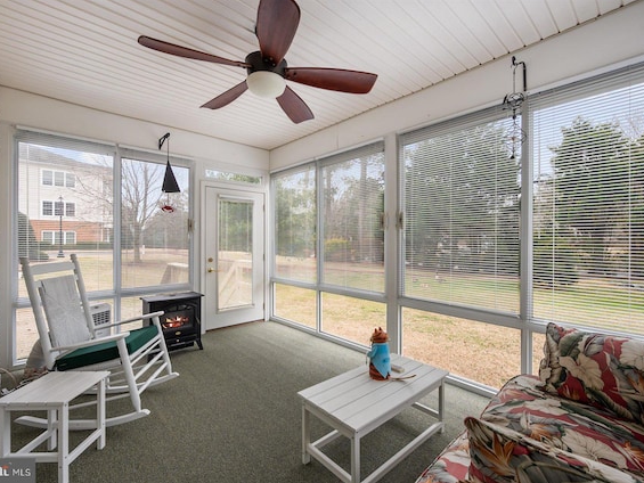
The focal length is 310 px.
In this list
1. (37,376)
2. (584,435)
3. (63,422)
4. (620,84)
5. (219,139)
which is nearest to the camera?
(584,435)

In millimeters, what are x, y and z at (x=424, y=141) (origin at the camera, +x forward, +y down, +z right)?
(3233, -1031, 1061)

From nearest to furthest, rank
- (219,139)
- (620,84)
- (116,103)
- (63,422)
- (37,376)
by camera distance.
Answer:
(63,422) → (620,84) → (37,376) → (116,103) → (219,139)

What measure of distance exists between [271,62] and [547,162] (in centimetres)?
218

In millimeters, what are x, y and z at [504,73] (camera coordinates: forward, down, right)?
(2610, -1403, 1522)

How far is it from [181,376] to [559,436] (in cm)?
303

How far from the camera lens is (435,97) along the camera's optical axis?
3.08 meters

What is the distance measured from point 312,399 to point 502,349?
1.96 m

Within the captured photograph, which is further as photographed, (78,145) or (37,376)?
(78,145)

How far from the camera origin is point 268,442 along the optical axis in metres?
2.09

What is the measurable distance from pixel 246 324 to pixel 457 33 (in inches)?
177

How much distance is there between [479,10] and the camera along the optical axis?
2082 mm

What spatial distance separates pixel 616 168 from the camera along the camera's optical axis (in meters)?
2.12

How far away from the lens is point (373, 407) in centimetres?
173

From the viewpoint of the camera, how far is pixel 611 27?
2109 millimetres

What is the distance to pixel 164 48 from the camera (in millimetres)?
1755

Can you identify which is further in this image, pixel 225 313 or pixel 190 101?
pixel 225 313

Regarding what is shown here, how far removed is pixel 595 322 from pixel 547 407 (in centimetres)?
99

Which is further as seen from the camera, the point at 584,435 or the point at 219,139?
the point at 219,139

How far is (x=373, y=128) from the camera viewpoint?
3.68m

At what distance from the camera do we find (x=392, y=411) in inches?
68.2

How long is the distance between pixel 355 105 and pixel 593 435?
335cm

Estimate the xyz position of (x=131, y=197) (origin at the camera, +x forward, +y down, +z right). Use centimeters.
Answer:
(395, -55, -241)
